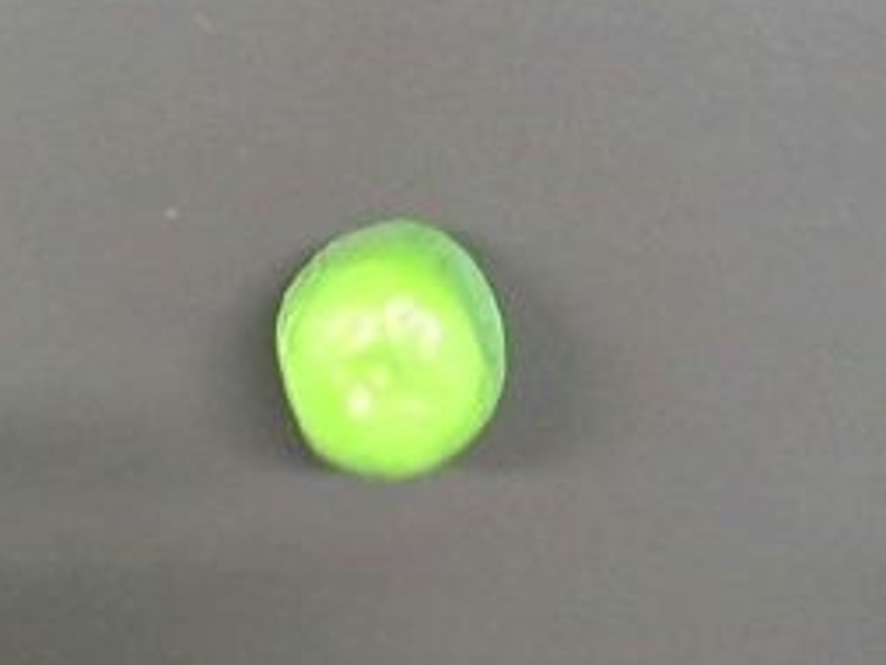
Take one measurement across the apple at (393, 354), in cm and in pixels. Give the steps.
Physical size ≈ 7.7 cm
Endpoints: (362, 227), (424, 475)
Size in the image = √((424 − 362)² + (475 − 227)²) = 256 px
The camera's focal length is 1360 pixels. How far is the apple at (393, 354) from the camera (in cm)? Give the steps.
Distance = focal length × physical size ÷ size in the image = 1360 × 7.7 ÷ 256 = 40.9 cm
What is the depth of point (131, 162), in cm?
45.1
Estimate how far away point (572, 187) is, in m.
0.451
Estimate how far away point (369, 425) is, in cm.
39.5
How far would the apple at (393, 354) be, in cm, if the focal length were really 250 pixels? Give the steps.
Distance = focal length × physical size ÷ size in the image = 250 × 7.7 ÷ 256 = 7.5 cm
